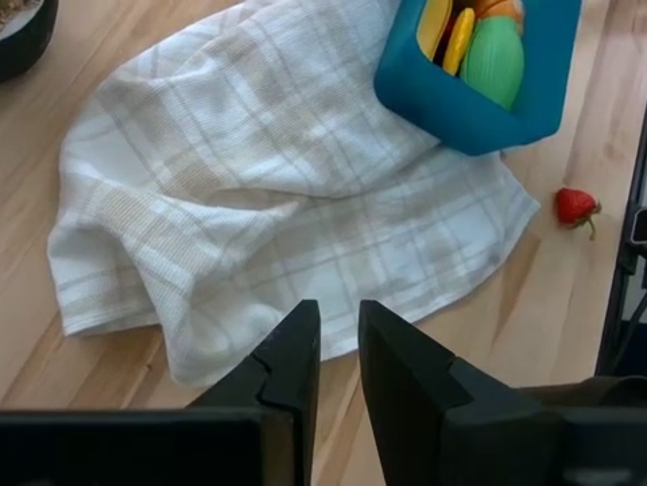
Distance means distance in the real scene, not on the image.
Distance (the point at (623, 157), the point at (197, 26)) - 0.468 m
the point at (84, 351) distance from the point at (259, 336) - 0.096 m
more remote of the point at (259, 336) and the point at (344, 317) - The point at (344, 317)
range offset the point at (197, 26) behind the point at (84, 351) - 0.055 m
